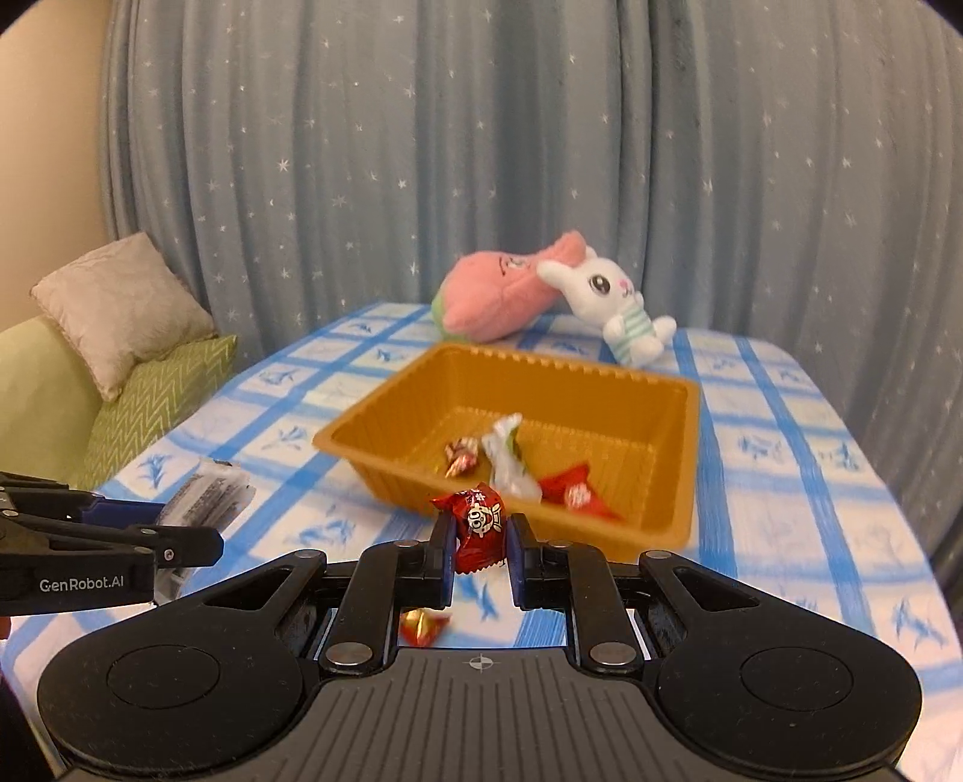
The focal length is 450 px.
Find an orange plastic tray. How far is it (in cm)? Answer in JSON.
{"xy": [626, 421], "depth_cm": 40.9}
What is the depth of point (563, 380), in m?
0.426
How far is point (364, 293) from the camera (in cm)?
95.3
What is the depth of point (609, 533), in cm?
24.1
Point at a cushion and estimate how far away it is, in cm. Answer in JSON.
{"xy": [118, 305], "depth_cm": 84.8}
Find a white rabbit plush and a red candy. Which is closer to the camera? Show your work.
White rabbit plush: at (596, 289), depth ≈ 52.8 cm
Red candy: at (476, 509), depth ≈ 14.0 cm
Compare the depths: 14.0 < 52.8
Answer: red candy
